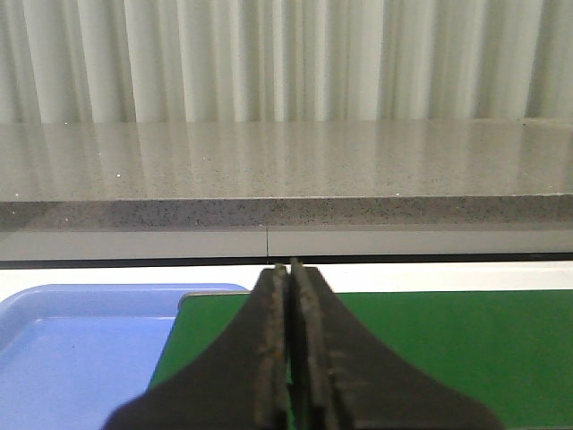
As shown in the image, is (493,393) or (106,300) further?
(106,300)

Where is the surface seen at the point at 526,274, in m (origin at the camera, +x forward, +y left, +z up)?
(0.539, -0.292, -0.097)

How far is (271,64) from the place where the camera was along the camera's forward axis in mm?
1034

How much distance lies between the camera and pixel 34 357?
41.5cm

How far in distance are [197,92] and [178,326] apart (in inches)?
30.98

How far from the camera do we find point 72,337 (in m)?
0.44

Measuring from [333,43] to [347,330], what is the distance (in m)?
1.01

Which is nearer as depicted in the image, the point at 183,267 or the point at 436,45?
the point at 183,267

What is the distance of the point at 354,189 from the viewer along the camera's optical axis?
23.10 inches

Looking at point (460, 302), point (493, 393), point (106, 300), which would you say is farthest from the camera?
point (106, 300)

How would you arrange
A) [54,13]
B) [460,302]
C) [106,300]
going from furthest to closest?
[54,13]
[106,300]
[460,302]

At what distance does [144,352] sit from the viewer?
0.42 meters

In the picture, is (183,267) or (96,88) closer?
(183,267)

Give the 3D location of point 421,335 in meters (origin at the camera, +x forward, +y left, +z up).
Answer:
(0.335, -0.102, -0.106)

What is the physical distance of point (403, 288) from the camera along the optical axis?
1.709 ft

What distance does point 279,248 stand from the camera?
58.8cm

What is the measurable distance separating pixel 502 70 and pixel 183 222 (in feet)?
2.74

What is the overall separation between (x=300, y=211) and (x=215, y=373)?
500 mm

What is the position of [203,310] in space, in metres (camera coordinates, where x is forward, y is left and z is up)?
(0.368, 0.070, -0.096)

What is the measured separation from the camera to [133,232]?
22.73 inches

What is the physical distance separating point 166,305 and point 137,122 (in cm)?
71.0

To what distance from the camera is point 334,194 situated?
569mm

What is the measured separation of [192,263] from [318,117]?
1.908 feet
